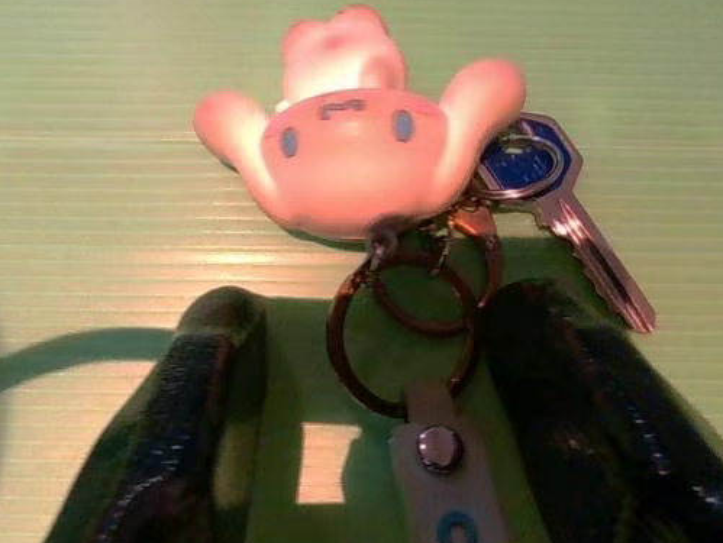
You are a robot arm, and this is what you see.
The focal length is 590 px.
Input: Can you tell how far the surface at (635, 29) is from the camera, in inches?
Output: About 5.4 in.
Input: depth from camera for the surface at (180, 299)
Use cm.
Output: I'd estimate 11.1 cm.
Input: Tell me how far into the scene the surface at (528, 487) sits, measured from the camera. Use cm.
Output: I'd say 9.7 cm.
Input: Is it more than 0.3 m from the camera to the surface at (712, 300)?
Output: no
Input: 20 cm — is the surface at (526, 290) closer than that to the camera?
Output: yes
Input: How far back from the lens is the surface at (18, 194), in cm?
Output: Estimated at 11.8 cm.
